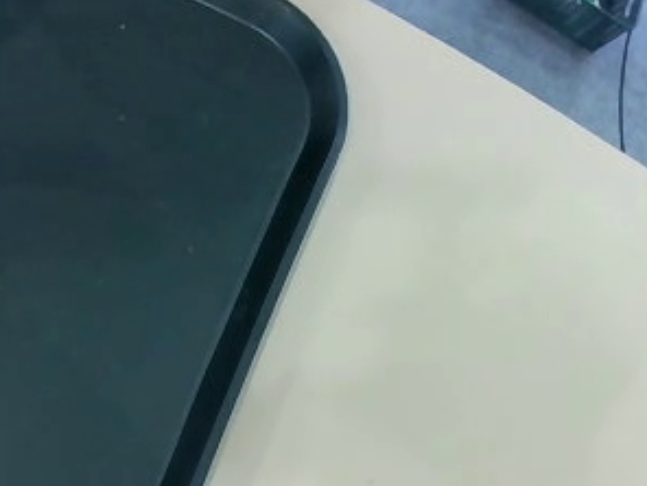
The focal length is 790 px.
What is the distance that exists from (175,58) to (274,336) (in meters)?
0.129

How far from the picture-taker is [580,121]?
1502 mm

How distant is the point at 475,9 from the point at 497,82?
118.3 centimetres

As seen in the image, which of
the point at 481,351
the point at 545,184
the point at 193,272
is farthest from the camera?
the point at 545,184

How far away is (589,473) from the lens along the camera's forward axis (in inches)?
13.73

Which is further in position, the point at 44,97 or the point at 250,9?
the point at 250,9

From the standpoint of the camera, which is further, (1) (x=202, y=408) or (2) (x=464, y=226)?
(2) (x=464, y=226)

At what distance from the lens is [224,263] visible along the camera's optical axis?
321mm

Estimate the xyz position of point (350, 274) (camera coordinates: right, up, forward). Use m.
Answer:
(0.012, -0.014, 0.340)

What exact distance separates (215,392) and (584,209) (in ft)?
0.685

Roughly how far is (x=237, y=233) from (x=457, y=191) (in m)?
0.108

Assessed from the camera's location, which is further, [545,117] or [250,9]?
[545,117]

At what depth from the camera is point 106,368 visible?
29.7cm

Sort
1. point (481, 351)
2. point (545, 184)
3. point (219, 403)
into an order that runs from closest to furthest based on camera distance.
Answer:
point (219, 403), point (481, 351), point (545, 184)

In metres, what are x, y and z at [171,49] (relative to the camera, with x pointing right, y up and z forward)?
(-0.068, 0.086, 0.339)

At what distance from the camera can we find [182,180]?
32.5 cm

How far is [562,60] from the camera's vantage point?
152.6cm

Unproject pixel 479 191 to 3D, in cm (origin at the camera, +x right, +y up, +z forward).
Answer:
(7.4, 2.5, 37.0)

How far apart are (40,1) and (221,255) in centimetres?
14.3

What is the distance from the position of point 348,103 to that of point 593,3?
4.238 feet

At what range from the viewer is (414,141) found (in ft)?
1.201

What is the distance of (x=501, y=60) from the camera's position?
1.479m

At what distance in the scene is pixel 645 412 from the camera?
1.203ft
